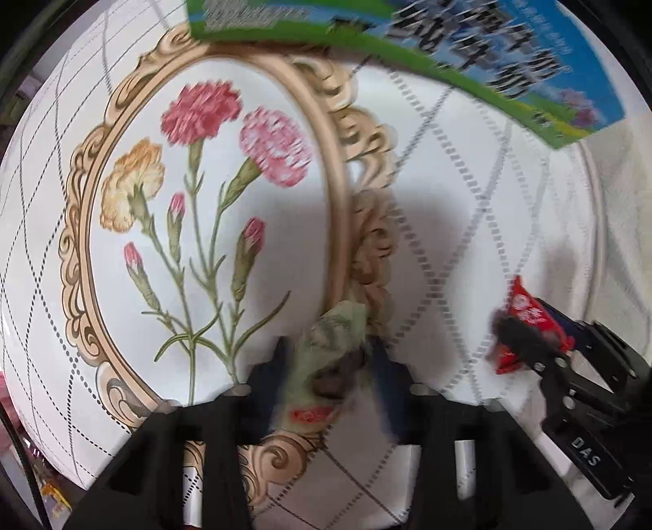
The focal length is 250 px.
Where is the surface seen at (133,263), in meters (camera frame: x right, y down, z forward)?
(-0.106, -0.006, 0.108)

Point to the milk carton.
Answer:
(469,49)

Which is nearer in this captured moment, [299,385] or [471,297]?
[299,385]

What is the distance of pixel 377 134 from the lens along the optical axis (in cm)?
12.5

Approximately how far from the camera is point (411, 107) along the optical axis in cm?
12.5

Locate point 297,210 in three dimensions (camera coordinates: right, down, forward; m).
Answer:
(-0.015, -0.033, 0.125)

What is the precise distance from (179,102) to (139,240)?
0.084 meters

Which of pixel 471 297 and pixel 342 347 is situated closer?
pixel 342 347

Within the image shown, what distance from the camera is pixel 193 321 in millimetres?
120

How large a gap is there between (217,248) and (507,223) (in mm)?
182

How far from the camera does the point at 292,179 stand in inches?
4.82

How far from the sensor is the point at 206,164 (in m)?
0.111

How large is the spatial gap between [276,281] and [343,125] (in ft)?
0.308

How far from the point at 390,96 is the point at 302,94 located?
54mm

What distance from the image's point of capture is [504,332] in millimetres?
114

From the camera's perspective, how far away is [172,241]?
0.369ft

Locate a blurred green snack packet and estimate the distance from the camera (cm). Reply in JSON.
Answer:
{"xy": [330, 343], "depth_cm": 9.8}

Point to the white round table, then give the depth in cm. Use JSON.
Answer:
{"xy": [469, 196], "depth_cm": 13.2}

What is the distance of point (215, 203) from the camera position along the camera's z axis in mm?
115

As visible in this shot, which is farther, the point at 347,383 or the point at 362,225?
the point at 362,225
